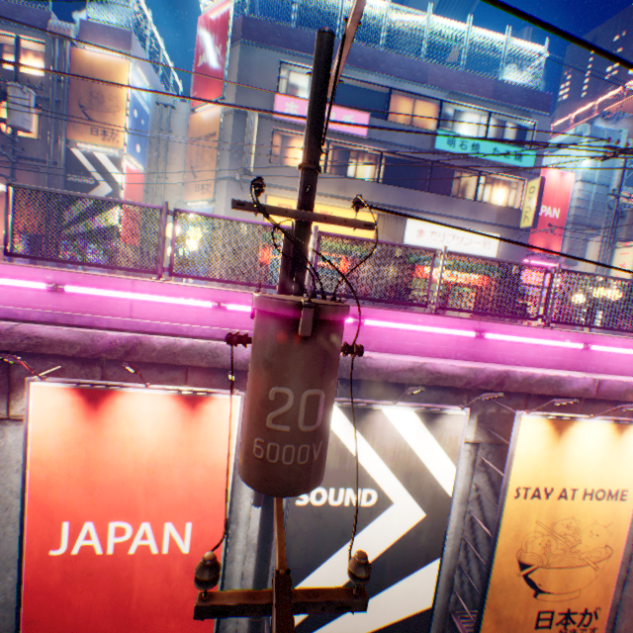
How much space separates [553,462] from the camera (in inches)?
210

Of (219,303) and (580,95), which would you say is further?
(580,95)

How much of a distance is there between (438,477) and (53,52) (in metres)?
23.4

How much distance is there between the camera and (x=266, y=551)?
3.88 meters

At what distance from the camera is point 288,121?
14828mm

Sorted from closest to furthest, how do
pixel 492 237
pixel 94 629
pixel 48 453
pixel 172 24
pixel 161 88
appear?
1. pixel 492 237
2. pixel 48 453
3. pixel 94 629
4. pixel 161 88
5. pixel 172 24

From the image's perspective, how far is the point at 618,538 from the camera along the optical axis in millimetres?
5738

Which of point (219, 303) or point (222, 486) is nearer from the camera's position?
point (222, 486)

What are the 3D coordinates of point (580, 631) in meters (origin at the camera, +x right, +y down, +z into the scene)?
(4.87, 5.82, 5.85)

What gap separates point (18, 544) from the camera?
191 inches

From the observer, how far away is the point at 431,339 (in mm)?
5836

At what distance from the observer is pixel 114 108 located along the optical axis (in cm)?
1600

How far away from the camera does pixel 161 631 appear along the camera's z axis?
15.2 ft

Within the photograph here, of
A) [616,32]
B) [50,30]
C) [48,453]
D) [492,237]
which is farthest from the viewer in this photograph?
[616,32]

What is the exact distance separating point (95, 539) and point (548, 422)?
7.05 metres

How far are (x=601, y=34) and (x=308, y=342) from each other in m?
93.3

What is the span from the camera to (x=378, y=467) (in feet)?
16.0

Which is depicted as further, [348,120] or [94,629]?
[348,120]

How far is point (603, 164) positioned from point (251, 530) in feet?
86.6

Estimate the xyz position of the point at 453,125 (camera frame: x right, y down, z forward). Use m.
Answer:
(7.26, -10.15, 16.78)

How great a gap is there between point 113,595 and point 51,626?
880mm

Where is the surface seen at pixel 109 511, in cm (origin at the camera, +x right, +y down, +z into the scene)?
(-284, 267, 433)

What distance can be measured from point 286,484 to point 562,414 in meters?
5.13
